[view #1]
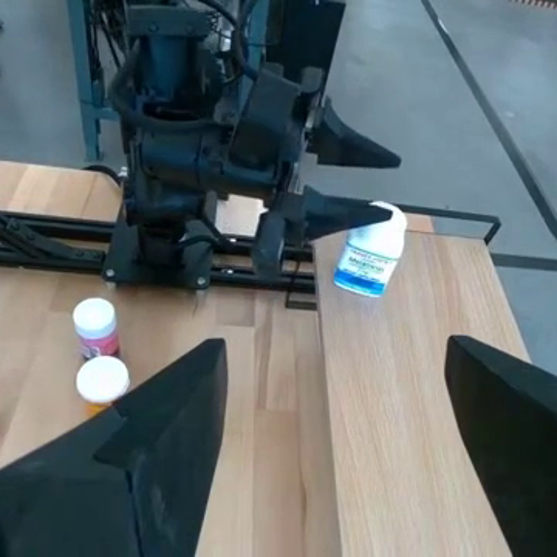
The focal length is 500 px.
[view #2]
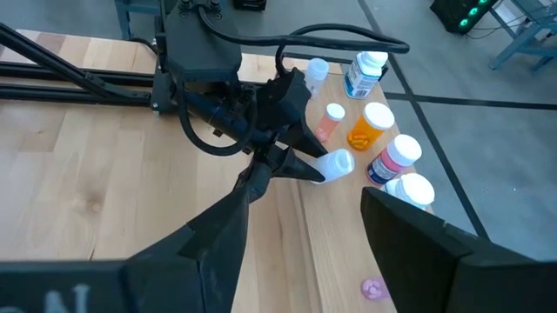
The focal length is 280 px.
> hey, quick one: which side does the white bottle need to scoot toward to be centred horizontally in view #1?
left
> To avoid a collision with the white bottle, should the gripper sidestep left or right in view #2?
left
